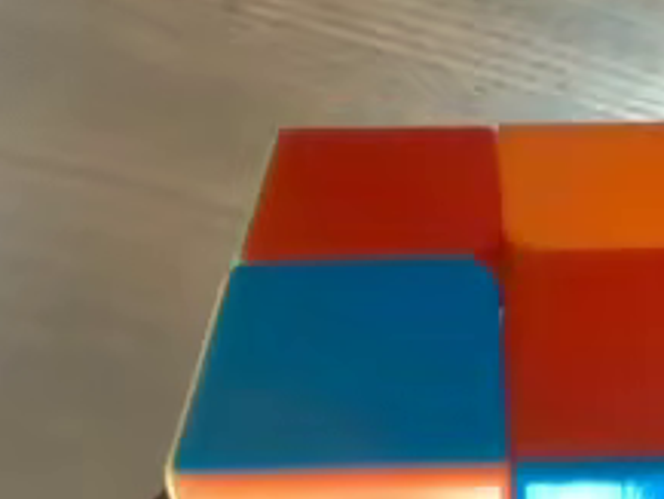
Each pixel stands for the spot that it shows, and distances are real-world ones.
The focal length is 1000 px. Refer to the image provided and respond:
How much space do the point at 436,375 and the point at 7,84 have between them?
0.461 ft

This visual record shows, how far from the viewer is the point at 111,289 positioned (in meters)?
0.220

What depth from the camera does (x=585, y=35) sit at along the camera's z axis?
172mm

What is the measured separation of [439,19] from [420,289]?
0.100m

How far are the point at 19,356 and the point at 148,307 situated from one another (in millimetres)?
34

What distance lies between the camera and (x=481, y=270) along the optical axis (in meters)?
0.085

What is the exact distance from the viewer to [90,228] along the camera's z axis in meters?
0.211

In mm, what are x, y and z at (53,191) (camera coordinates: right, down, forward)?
(-55, -12, 207)

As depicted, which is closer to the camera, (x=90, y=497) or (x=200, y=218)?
(x=200, y=218)

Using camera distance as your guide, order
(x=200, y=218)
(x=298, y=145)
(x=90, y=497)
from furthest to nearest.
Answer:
(x=90, y=497), (x=200, y=218), (x=298, y=145)

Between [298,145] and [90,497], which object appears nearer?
[298,145]

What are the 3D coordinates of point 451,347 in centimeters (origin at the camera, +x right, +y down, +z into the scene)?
(1.0, 0.8, 7.9)

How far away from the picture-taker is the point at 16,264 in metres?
0.219

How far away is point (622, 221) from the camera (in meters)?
0.088

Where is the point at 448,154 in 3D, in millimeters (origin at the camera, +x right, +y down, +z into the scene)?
(12, -10, 100)

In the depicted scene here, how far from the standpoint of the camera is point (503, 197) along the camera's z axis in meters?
0.094

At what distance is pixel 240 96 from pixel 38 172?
0.149ft

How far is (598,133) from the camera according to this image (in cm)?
10.0

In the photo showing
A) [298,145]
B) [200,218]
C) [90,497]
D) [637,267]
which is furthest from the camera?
[90,497]

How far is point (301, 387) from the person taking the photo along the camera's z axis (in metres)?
0.078
